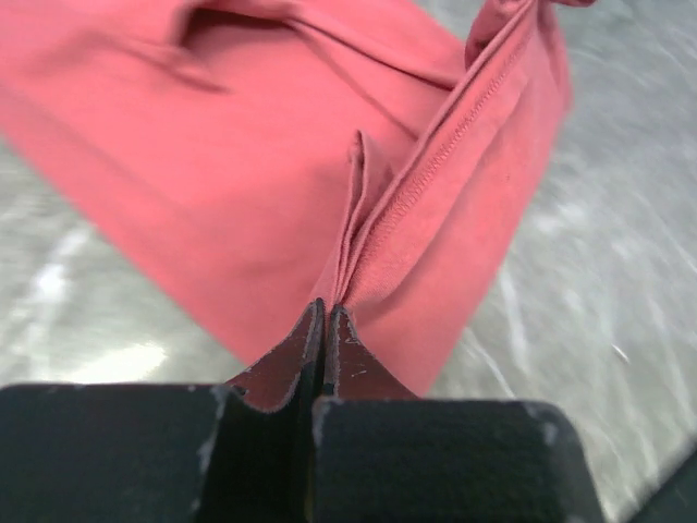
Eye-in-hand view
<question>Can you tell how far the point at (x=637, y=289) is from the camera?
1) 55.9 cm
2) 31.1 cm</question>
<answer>2</answer>
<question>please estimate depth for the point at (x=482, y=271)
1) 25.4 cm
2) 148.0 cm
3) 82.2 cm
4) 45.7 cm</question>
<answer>1</answer>
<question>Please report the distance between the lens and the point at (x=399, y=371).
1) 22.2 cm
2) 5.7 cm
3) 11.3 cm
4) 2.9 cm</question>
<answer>1</answer>
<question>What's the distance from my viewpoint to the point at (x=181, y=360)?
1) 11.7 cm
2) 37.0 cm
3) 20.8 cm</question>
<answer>3</answer>
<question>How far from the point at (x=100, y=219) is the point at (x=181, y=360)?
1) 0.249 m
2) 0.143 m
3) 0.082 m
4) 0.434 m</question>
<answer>3</answer>
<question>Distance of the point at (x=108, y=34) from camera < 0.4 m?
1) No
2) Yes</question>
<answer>2</answer>
